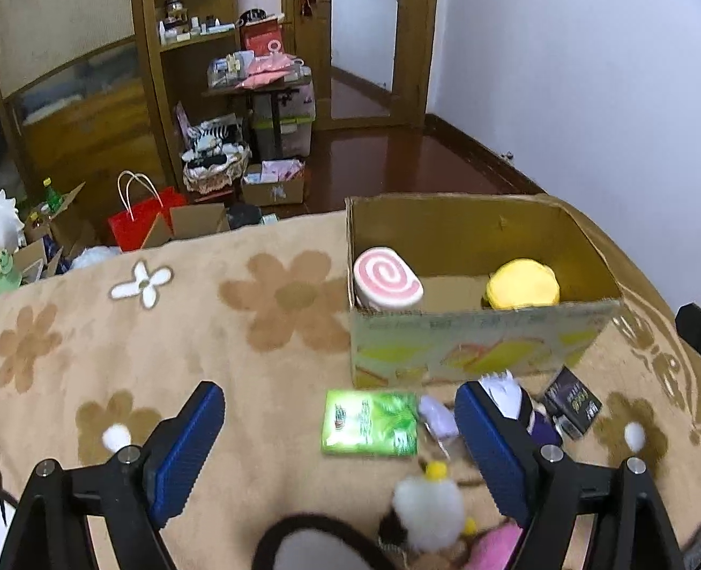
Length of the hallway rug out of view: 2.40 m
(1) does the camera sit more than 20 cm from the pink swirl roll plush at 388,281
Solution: Yes
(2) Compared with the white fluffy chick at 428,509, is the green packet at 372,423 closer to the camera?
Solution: No
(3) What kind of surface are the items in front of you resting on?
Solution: They are resting on a beige cloth with a flower pattern.
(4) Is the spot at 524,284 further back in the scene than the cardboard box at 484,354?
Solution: Yes
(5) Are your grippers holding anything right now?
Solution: No, both of your grippers are empty.
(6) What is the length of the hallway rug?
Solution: The hallway rug is 2.40 m long.
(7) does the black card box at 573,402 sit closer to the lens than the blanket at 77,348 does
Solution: Yes
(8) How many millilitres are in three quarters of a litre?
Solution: 750 millilitres
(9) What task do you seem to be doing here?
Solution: Sorting small items into a box
